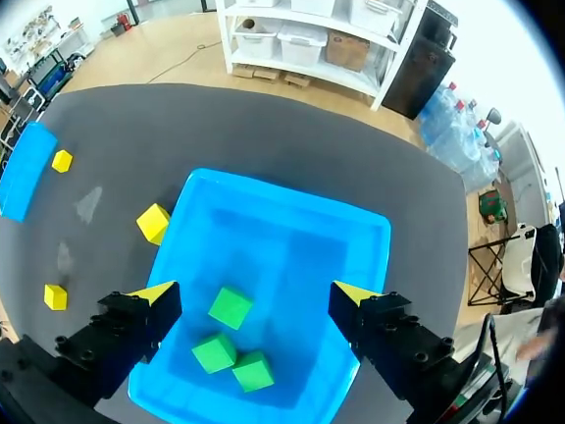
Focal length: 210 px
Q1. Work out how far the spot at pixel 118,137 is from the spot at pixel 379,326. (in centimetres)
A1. 39.6 cm

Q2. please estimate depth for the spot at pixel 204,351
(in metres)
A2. 0.141 m

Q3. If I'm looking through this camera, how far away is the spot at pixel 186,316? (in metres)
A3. 0.179 m

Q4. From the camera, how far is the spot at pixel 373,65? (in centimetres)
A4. 118.3 cm

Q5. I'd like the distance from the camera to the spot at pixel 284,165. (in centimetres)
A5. 24.3 cm

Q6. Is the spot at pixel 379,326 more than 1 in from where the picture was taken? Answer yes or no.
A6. Yes

